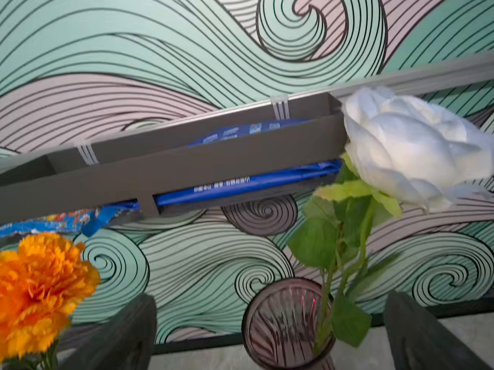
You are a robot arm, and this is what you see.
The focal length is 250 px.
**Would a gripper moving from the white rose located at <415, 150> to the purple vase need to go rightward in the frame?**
no

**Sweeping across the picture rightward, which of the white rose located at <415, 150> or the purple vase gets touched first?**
the purple vase

